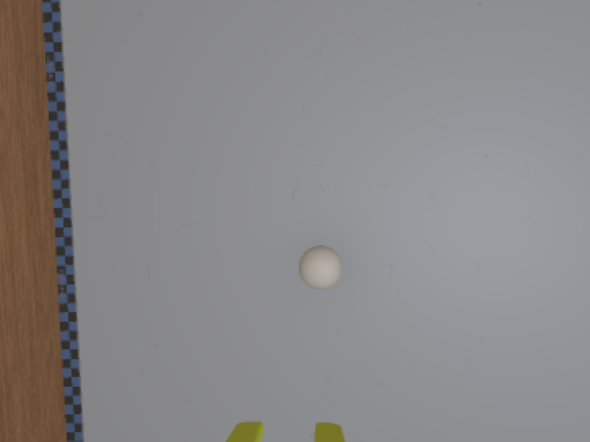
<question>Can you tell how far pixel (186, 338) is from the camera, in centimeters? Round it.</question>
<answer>37 cm</answer>
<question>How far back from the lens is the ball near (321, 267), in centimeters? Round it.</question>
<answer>33 cm</answer>
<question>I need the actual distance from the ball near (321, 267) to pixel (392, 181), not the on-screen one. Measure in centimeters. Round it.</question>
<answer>8 cm</answer>
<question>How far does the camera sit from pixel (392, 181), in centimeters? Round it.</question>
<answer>35 cm</answer>
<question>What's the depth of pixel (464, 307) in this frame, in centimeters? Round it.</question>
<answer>35 cm</answer>
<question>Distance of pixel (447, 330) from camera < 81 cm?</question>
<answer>yes</answer>
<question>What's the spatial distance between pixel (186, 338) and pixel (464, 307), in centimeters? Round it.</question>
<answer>19 cm</answer>
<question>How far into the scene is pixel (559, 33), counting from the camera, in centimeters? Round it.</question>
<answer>33 cm</answer>
